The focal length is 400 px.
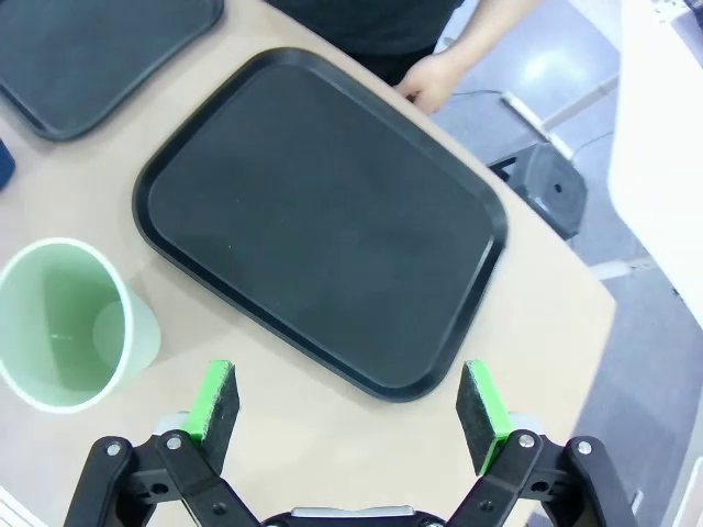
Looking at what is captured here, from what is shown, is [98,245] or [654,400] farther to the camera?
[654,400]

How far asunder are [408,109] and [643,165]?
0.538m

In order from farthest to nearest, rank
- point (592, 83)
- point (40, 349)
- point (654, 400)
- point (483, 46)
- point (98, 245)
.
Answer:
point (592, 83) → point (654, 400) → point (483, 46) → point (98, 245) → point (40, 349)

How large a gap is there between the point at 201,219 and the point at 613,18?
10.521 ft

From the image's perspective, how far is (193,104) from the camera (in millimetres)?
353

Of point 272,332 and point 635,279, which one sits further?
point 635,279

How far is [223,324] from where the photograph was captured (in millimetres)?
332

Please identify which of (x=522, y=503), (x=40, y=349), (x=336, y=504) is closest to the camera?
(x=40, y=349)

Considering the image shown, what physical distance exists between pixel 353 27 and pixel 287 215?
0.280m

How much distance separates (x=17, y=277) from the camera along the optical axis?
0.519 ft

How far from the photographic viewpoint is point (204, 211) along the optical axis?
1.110 feet

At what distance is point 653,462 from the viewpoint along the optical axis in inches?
63.09

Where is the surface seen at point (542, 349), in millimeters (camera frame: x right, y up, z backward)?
(226, -91, -432)

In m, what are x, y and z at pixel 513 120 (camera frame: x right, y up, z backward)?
(0.740, 0.708, -1.637)

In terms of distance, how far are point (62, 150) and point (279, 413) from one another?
33.2cm

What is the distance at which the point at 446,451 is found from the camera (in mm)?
375

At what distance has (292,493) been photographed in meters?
0.323

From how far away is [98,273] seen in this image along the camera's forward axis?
8.65 inches

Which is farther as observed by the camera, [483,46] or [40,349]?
[483,46]

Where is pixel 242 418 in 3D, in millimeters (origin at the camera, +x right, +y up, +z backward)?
(-97, -127, -323)

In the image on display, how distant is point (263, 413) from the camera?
1.080 feet

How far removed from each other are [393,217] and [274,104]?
16.9 centimetres

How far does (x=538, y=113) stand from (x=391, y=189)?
171.7 centimetres
